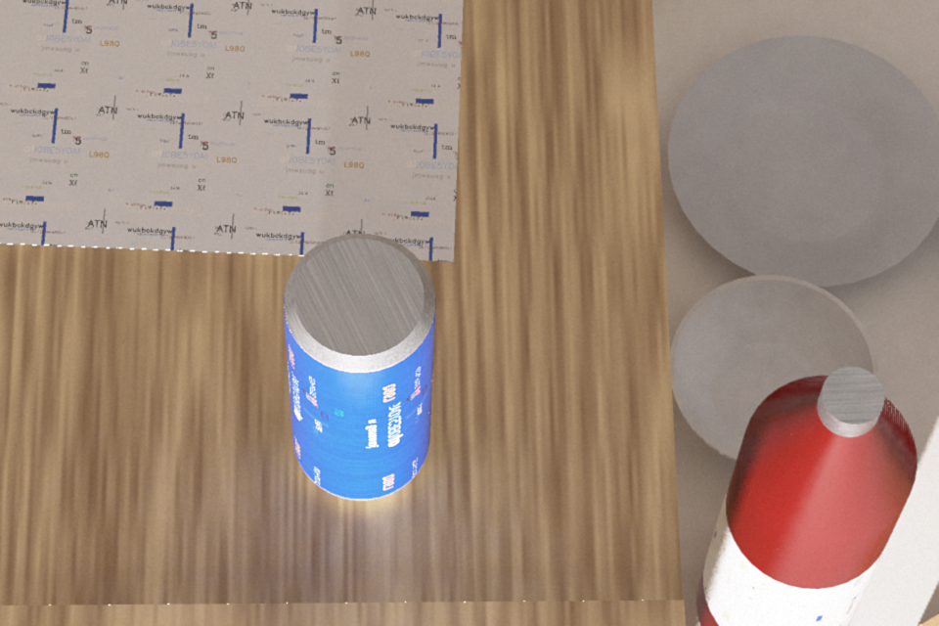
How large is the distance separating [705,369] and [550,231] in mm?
561

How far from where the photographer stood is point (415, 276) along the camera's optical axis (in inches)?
40.05

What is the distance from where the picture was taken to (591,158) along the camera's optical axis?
1.189 meters

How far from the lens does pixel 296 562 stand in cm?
111.4

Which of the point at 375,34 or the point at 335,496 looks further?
the point at 375,34

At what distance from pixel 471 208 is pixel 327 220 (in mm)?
59

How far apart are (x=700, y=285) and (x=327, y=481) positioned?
67.5 cm

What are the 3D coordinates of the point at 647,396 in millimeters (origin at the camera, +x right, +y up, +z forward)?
(70, -33, 1146)

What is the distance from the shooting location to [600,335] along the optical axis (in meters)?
1.157

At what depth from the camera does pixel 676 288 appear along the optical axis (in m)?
1.752

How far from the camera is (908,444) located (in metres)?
1.450

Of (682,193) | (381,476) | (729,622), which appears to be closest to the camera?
(381,476)

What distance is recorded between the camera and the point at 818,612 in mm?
1549

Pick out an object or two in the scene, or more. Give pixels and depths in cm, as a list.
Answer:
- bowl (758, 350): 173.2 cm
- bottle (809, 505): 143.1 cm

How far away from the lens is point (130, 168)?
3.875 feet

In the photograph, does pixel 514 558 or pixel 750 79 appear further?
pixel 750 79

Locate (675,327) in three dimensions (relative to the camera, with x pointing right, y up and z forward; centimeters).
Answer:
(12.3, -0.8, 174.2)

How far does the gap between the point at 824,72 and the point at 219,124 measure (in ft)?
2.280
